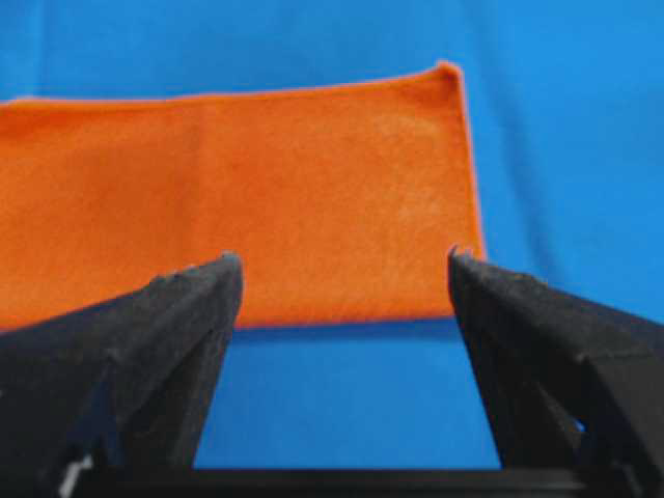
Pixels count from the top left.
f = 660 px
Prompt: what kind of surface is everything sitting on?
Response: a plain blue surface

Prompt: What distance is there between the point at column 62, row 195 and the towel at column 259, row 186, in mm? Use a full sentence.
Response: The real-world distance between the point at column 62, row 195 and the towel at column 259, row 186 is approximately 115 mm.

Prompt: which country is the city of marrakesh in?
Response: marrakesh is in morocco.

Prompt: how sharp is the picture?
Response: a bit soft and blurry

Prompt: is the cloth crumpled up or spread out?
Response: it's spread out pretty flat.

